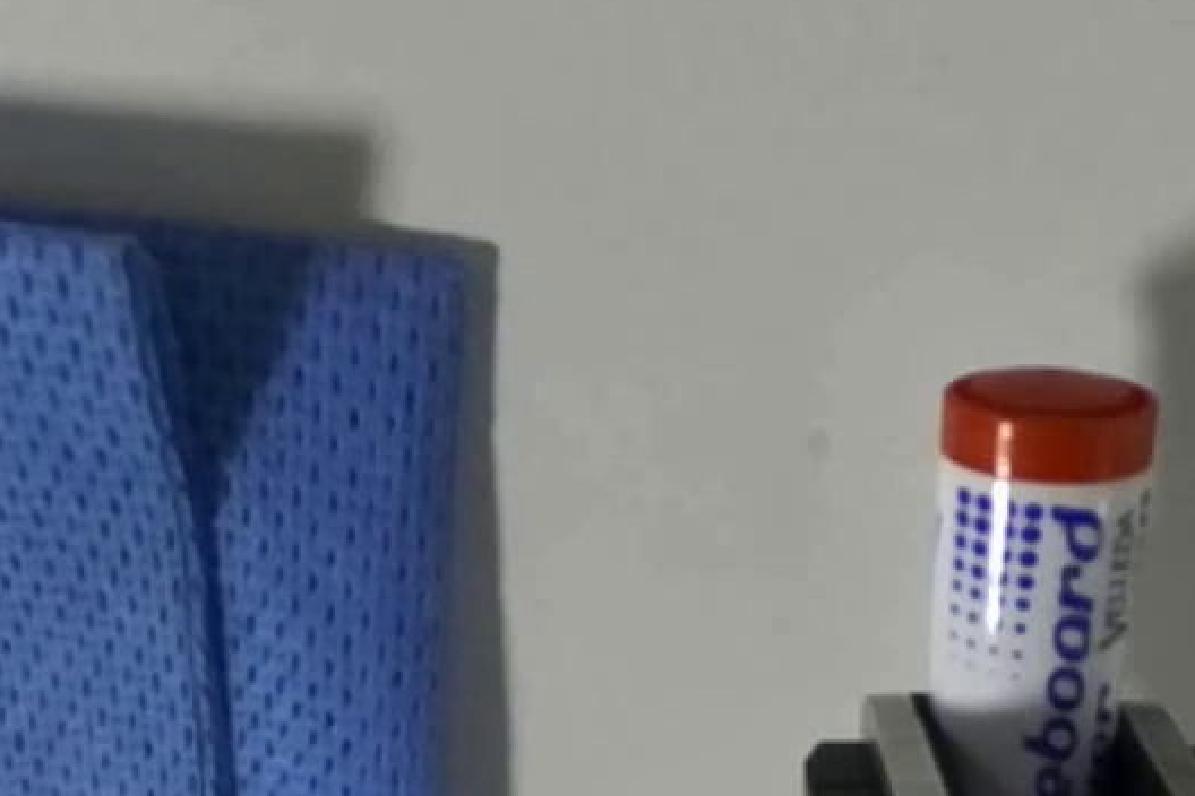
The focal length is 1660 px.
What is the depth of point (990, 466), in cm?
14.8
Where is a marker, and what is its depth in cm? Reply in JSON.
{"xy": [1053, 428], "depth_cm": 14.4}
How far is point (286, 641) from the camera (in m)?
0.193
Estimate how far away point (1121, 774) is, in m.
0.160
